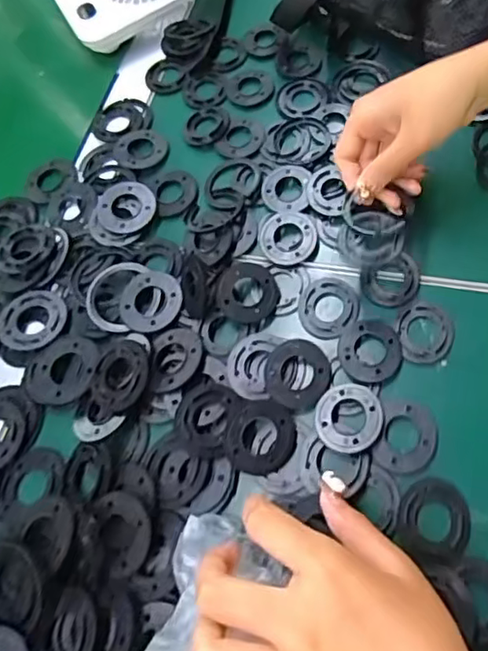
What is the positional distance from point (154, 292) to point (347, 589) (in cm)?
24.3

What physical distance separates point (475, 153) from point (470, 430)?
0.222 meters

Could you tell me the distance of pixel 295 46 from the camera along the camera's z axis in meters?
0.498

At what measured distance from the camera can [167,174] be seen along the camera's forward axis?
1.603 feet

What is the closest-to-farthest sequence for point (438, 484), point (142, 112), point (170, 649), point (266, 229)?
point (170, 649) → point (438, 484) → point (266, 229) → point (142, 112)

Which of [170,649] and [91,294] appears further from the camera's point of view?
[91,294]

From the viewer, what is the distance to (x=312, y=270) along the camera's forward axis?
436 millimetres

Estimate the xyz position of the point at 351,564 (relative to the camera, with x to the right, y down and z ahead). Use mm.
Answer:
(56, 106, 299)

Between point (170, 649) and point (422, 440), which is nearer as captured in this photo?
point (170, 649)

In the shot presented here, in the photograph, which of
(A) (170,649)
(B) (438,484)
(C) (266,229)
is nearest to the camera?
(A) (170,649)

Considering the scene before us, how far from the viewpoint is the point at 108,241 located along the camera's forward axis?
0.471 meters

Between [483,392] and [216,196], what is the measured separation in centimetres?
25.9

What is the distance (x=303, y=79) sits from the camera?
486mm

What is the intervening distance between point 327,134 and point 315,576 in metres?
0.323

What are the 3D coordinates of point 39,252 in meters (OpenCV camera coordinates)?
(-0.151, -0.065, 0.475)

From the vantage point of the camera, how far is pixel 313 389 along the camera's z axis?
403 millimetres

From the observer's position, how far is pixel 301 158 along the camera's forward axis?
1.515 ft

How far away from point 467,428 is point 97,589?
23.8cm

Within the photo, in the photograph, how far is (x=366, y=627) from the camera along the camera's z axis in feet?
0.923

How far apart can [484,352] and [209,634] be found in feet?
0.740

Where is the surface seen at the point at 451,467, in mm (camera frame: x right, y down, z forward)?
(136, 86, 375)

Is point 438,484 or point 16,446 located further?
point 16,446

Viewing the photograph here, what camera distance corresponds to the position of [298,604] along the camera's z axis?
0.291 meters
